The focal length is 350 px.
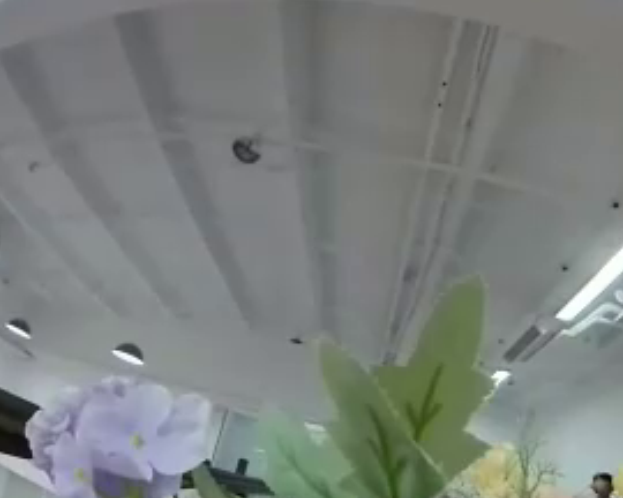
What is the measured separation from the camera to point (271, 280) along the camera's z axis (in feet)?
16.157

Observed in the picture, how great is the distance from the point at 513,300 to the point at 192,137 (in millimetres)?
3815

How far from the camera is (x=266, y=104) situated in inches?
115.01

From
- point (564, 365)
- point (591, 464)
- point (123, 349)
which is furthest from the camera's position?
point (123, 349)

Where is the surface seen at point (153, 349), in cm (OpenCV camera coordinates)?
(-300.1, 173.1, 623.3)

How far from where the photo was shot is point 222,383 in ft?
19.677

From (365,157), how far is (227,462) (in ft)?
18.106

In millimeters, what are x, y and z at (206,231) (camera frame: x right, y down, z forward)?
(-1262, -231, 4329)

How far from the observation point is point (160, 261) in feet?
17.138

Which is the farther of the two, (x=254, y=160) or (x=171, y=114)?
(x=171, y=114)

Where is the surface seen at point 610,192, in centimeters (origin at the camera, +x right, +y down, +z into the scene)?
(234.3, -61.1, 225.7)

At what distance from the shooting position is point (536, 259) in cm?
306.5

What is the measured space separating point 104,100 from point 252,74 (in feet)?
5.068

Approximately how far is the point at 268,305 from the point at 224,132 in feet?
9.712

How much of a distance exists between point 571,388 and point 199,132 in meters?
5.729

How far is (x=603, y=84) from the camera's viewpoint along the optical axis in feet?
5.907

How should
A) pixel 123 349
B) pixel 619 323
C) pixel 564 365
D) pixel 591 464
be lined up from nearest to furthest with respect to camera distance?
pixel 619 323 → pixel 591 464 → pixel 564 365 → pixel 123 349

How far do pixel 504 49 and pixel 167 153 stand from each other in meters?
3.026

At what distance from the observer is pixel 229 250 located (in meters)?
4.617

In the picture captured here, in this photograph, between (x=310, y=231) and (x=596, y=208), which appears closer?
(x=596, y=208)

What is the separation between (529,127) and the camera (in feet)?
7.371

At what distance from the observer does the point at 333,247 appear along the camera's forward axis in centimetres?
405.4

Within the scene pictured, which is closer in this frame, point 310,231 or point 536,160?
point 536,160
